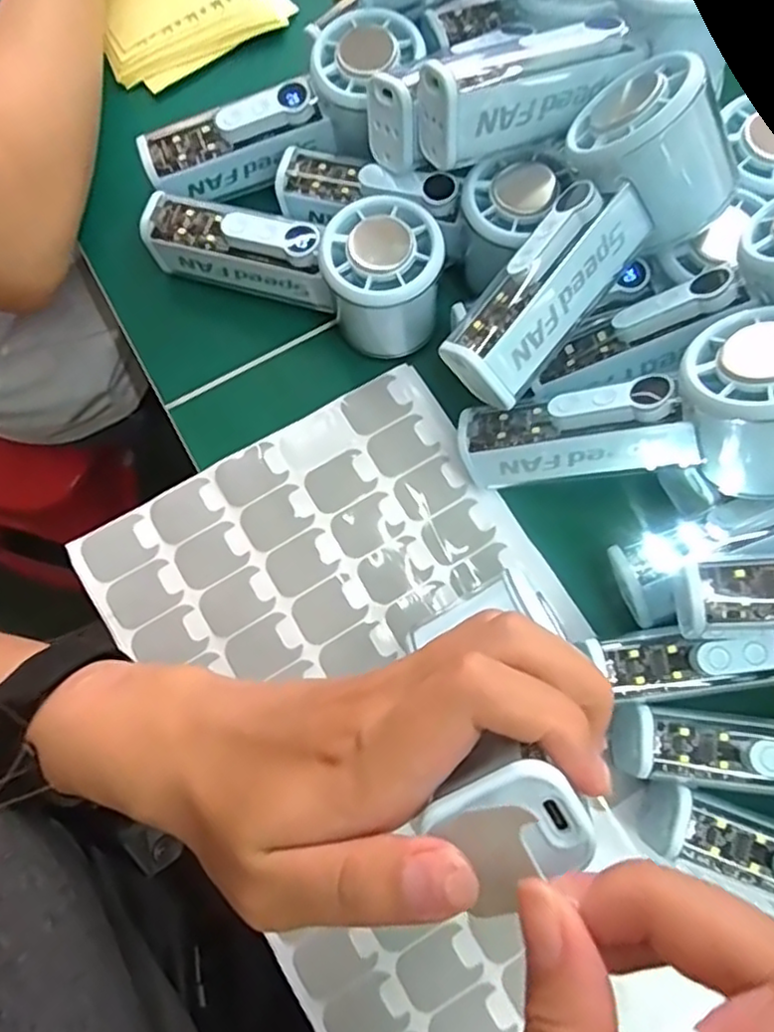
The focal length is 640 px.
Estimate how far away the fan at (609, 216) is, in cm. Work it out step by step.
Edge pixels: (440, 355), (716, 102)
Physical size: about 16.1 cm
Size in pixels = sqrt((716 - 440)^2 + (355 - 102)^2) = 374 px
Distance from the camera = focal length * physical size / size in pixels = 640 * 16.1 / 374 = 27.6 cm
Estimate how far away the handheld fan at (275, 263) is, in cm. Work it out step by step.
Edge pixels: (141, 239), (445, 246)
Physical size: about 15.5 cm
Size in pixels = sqrt((445 - 141)^2 + (246 - 239)^2) = 304 px
Distance from the camera = focal length * physical size / size in pixels = 640 * 15.5 / 304 = 32.6 cm
